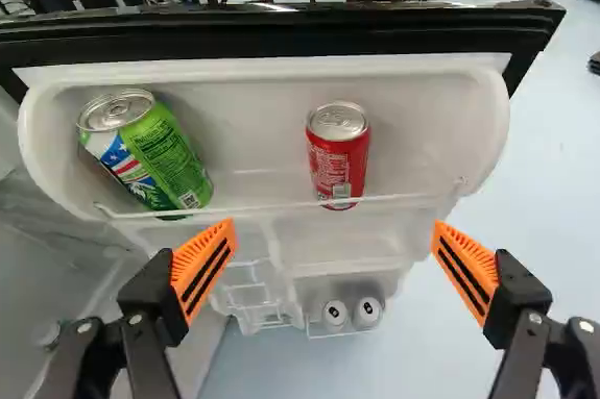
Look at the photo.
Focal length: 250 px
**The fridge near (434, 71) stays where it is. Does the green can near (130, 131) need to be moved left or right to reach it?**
right

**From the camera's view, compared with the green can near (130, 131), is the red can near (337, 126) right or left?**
right

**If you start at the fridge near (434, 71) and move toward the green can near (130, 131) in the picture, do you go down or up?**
down

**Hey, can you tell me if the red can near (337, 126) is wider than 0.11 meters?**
no

